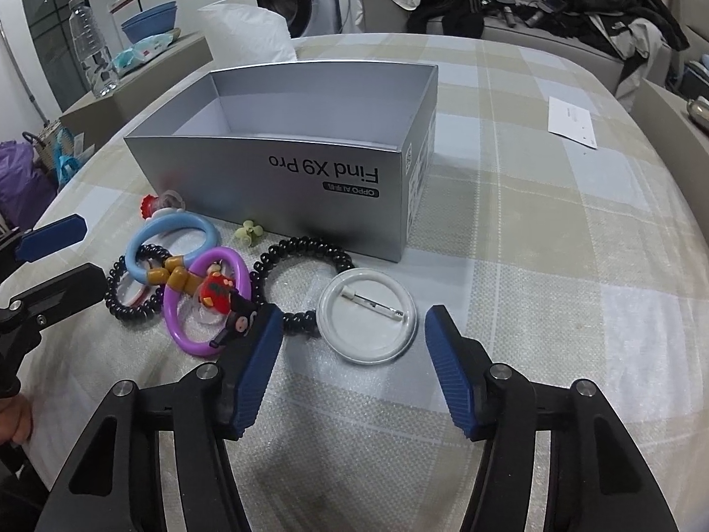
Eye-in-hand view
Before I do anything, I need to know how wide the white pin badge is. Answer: approximately 4.4 cm
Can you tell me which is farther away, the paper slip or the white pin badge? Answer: the paper slip
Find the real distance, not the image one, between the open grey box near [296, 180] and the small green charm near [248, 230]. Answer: approximately 5.2 cm
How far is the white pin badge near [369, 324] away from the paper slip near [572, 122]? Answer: approximately 26.4 cm
